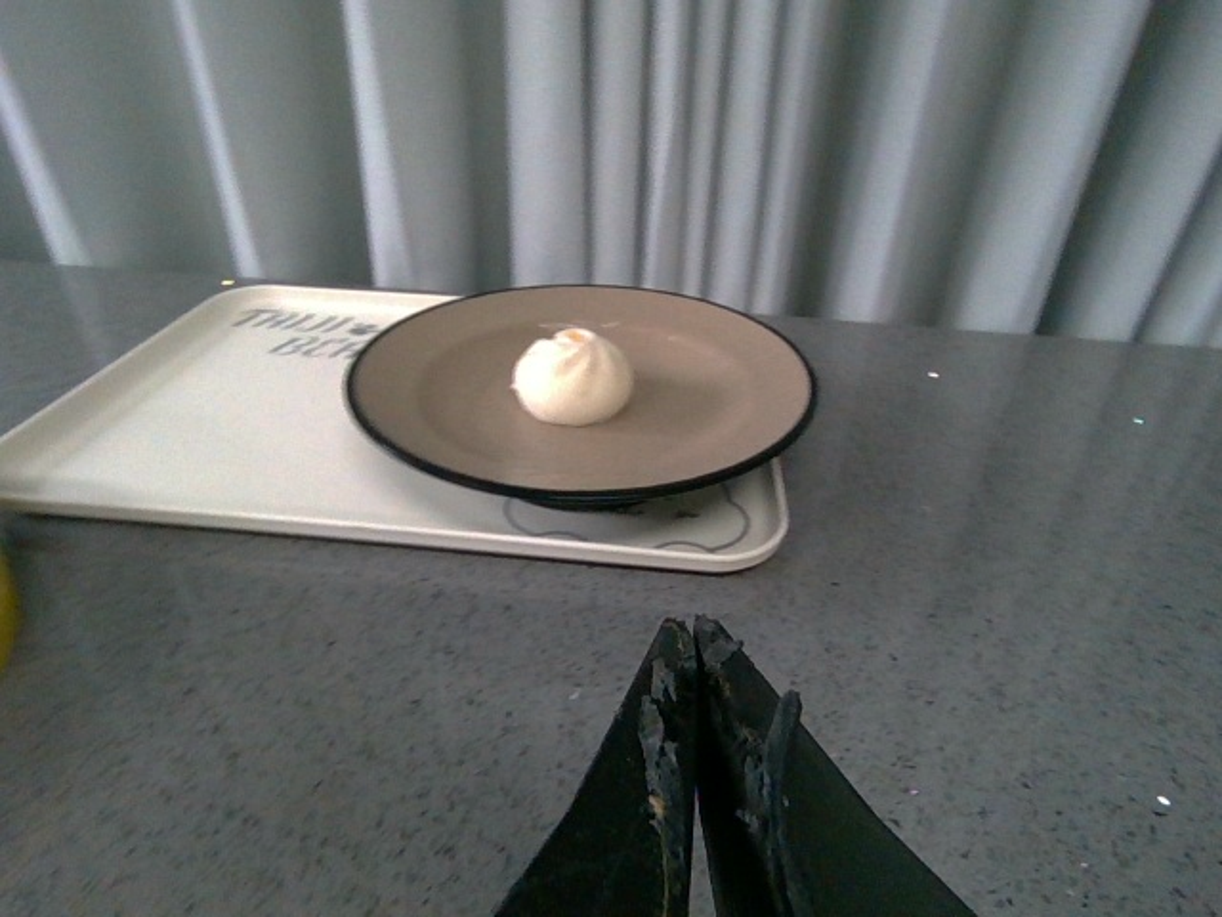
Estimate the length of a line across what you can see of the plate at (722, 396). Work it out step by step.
Actual span ≈ 21.2 cm
Edges: (346, 397), (814, 397)
Span in the image = 814 - 346 = 468 px
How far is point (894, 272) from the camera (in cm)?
57.1
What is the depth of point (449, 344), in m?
0.42
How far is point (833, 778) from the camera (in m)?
0.07
